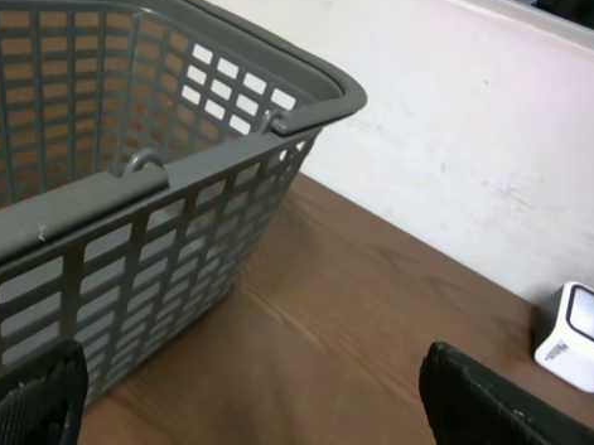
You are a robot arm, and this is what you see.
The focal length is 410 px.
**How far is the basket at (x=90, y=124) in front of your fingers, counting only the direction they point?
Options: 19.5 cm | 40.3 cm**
40.3 cm

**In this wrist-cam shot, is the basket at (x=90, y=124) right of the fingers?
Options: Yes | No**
No

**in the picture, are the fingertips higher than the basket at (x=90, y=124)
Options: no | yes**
no

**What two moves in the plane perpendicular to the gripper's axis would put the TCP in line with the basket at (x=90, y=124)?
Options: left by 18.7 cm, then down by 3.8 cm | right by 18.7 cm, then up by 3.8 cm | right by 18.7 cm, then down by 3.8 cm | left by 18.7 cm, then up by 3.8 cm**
left by 18.7 cm, then down by 3.8 cm

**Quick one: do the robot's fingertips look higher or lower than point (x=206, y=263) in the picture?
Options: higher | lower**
lower

